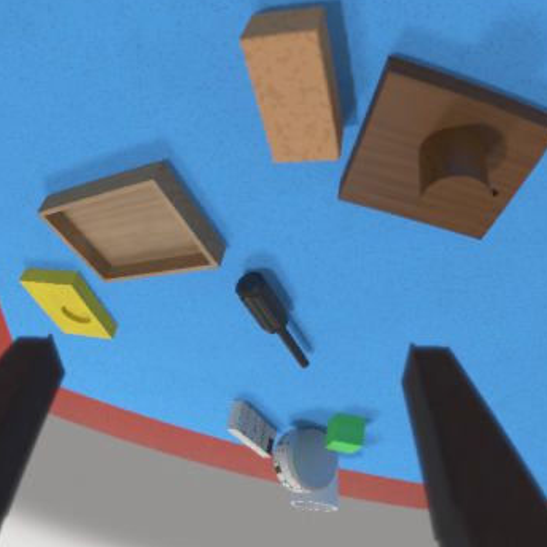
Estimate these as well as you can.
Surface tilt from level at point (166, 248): 1°
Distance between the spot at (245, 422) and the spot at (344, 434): 0.120 m
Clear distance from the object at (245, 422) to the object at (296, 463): 0.021 m
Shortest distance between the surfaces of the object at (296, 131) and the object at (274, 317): 0.124 m
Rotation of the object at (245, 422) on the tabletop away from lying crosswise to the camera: 68°
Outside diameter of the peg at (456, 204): 0.033 m
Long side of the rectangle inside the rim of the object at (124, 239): 0.102 m
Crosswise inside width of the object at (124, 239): 0.076 m
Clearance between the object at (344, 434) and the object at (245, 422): 0.088 m
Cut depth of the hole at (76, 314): 0.006 m
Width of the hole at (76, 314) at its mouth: 0.031 m
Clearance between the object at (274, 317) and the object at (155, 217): 0.025 m
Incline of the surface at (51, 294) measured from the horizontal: 0°
